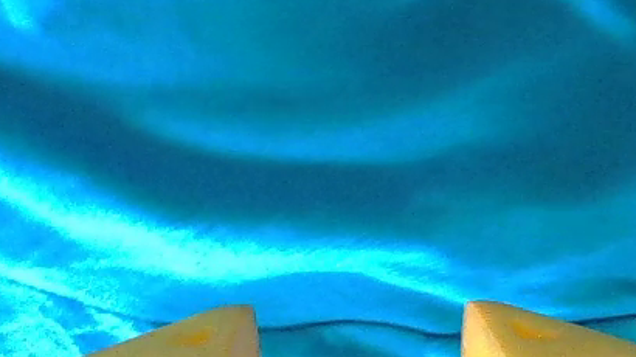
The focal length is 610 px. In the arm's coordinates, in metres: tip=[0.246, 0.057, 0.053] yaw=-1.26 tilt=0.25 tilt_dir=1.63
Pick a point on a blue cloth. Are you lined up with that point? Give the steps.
Blue cloth: pixel (346, 33)
Spot straight below the gripper: (400, 207)
Offset right in the image ≈ -0.011 m
Offset up in the image ≈ 0.037 m
Image right, in the arm's axes = (cos(yaw), sin(yaw)) = (cos(-1.26), sin(-1.26)) = (0.306, -0.952)
Image up, in the arm's axes = (-sin(yaw), cos(yaw)) = (0.952, 0.306)
Move = offset right × image right + offset up × image up = -0.011 × (0.306, -0.952) + 0.037 × (0.952, 0.306) = (0.032, 0.022) m
Goal = tip + move = (0.246, 0.057) + (0.032, 0.022) = (0.278, 0.079) m
Distance to move = √(0.032² + 0.022²) = 0.039 m
Lined up (within 0.02 m)? 0.039 ≥ 0.02, so no
